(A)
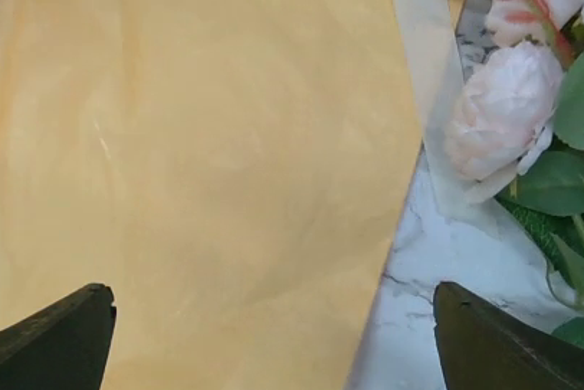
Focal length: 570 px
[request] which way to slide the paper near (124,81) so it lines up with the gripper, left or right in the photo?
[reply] right
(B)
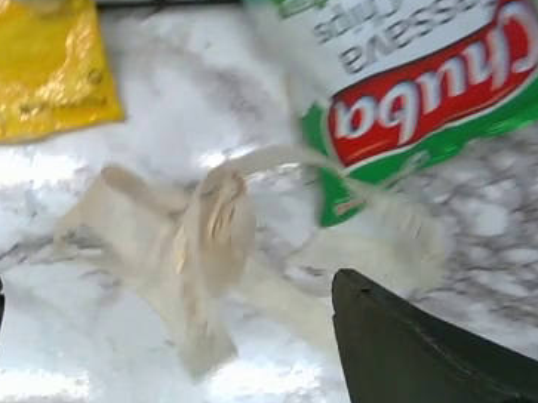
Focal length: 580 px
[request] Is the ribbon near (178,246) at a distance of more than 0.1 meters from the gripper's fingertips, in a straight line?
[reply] yes
